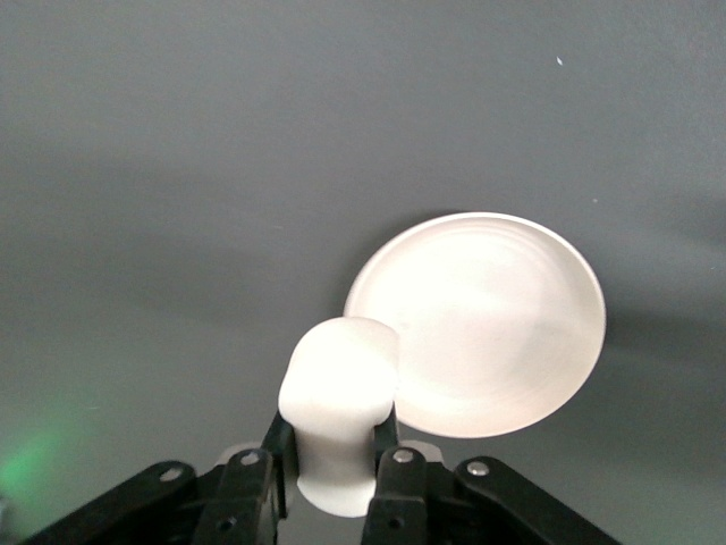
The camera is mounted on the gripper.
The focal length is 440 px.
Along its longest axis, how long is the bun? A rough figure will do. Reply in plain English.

I'd put the bun at 6 cm.

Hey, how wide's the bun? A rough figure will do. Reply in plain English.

Somewhere near 3 cm.

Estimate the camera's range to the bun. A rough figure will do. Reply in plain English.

Looks like 14 cm.

